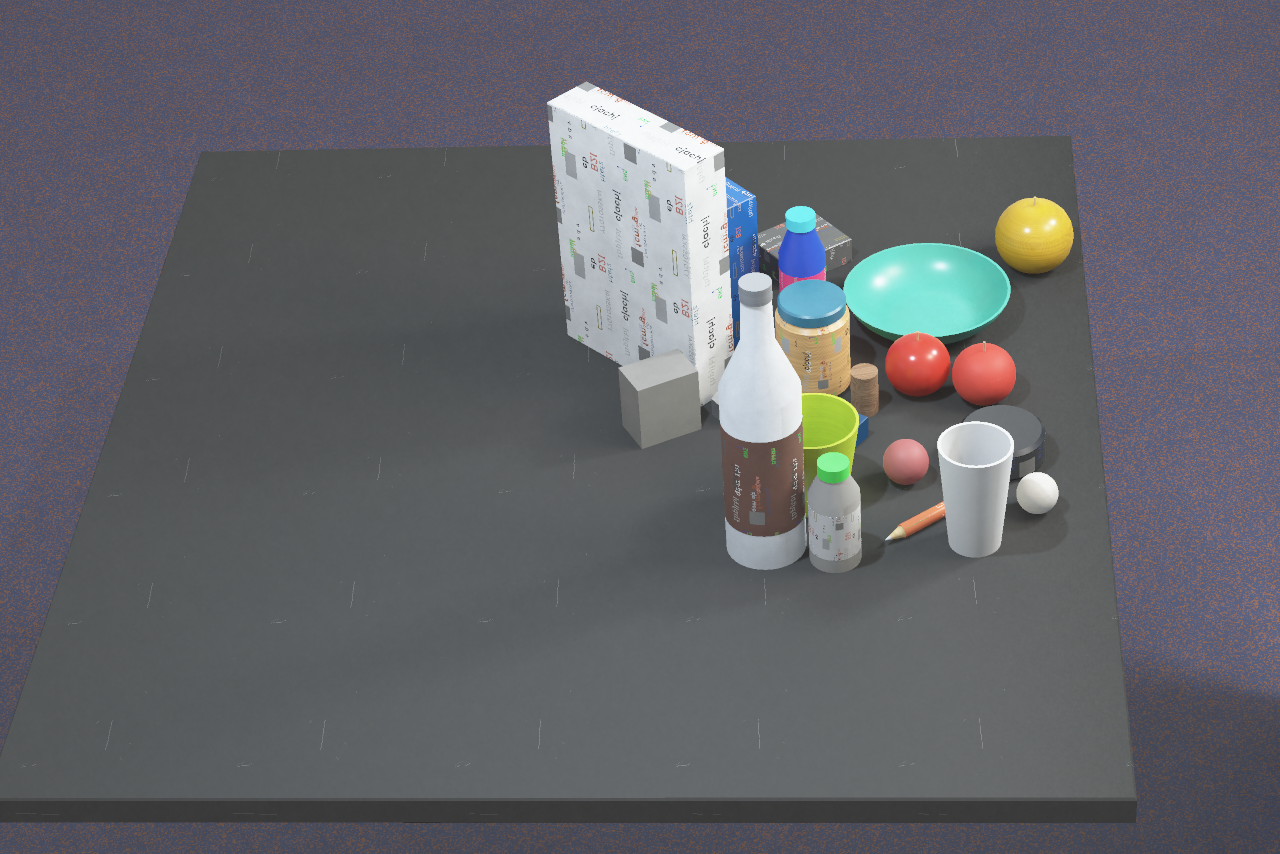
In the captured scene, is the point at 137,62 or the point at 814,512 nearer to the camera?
the point at 814,512

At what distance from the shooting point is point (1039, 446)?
2930mm

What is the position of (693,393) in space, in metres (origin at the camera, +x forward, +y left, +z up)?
(3.005, -0.053, 0.033)

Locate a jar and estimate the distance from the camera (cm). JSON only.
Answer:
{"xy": [815, 334], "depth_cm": 300.4}

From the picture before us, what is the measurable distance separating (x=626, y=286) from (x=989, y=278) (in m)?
0.40

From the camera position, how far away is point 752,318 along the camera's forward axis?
106.66 inches

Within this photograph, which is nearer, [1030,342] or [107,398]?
[1030,342]

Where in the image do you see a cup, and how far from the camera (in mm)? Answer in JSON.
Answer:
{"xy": [975, 485], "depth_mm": 2787}

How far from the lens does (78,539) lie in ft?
9.68

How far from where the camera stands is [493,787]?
263.7cm

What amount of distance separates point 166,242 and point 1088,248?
1.50 m

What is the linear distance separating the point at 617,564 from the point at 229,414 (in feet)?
1.58

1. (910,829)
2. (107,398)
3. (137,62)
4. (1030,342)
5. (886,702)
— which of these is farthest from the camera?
(137,62)

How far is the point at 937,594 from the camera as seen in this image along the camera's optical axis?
280.9cm

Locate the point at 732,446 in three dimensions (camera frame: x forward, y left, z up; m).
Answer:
(2.780, -0.085, -0.018)

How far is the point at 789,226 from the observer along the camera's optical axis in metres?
3.06

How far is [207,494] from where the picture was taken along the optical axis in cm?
299.7

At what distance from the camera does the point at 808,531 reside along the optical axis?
2894 mm

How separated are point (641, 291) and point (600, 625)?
15.74 inches
